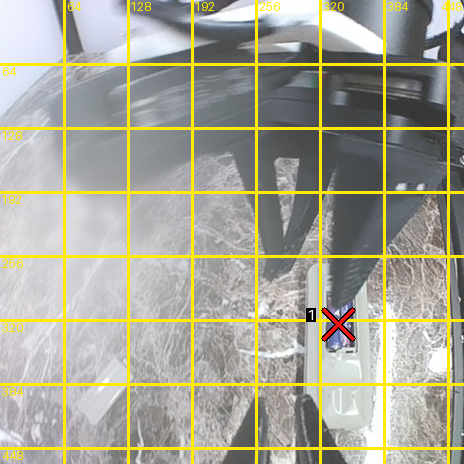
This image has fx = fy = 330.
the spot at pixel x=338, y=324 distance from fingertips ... 0.151 metres
